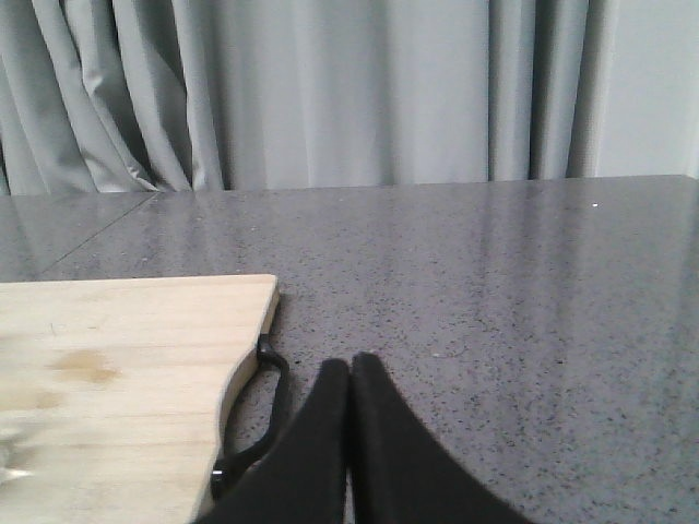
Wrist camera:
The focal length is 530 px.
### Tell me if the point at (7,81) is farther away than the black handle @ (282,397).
yes

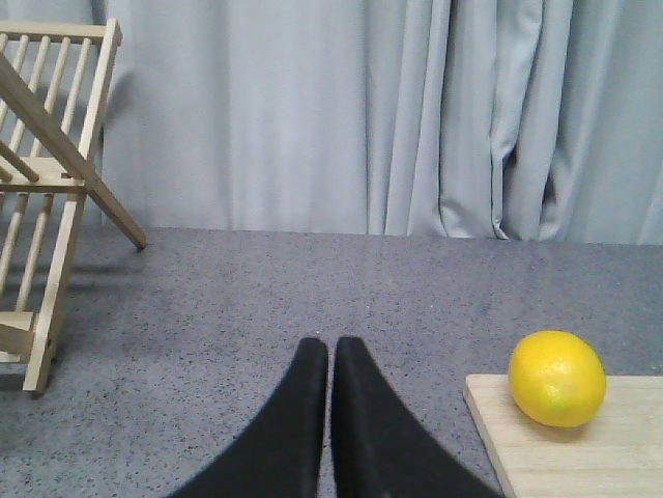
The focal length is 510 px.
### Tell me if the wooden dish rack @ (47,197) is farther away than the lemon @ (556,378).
yes

